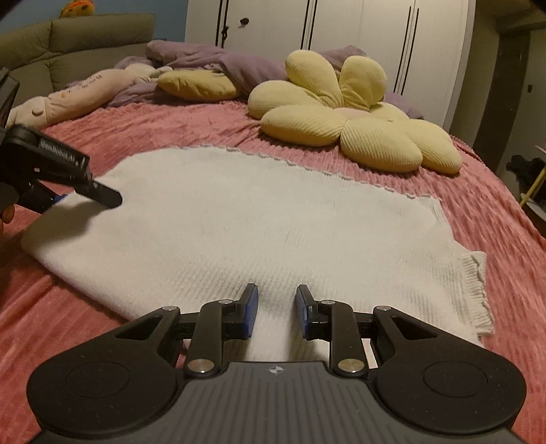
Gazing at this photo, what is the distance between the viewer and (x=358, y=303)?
144 millimetres

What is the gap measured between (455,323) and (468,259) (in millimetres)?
73

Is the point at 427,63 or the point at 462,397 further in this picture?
the point at 427,63

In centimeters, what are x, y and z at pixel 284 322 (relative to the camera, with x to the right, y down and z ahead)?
(0.4, 5.0, 13.4)

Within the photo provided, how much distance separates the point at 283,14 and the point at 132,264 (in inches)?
87.40

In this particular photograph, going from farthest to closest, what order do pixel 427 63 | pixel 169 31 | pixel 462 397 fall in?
1. pixel 169 31
2. pixel 427 63
3. pixel 462 397

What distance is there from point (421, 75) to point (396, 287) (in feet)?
6.571

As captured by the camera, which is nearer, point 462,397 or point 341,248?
point 462,397

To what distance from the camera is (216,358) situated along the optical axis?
0.197ft

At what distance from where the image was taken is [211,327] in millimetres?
76

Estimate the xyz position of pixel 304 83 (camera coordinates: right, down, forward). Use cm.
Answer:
(6.7, -36.5, 55.2)

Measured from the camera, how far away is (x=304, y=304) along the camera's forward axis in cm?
10.8

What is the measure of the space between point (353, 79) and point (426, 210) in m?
0.477

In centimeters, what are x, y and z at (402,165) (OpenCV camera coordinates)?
(20.3, -10.7, 36.6)

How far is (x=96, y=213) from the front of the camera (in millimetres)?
181

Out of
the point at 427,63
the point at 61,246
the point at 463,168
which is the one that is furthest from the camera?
the point at 427,63

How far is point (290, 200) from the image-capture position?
0.256m

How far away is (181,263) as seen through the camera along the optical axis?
0.509 ft

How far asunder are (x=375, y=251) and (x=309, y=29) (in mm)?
2070

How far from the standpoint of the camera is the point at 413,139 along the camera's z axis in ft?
1.375

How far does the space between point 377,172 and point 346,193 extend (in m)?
0.129

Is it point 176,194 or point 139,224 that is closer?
point 139,224

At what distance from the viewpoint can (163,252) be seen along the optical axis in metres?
0.160
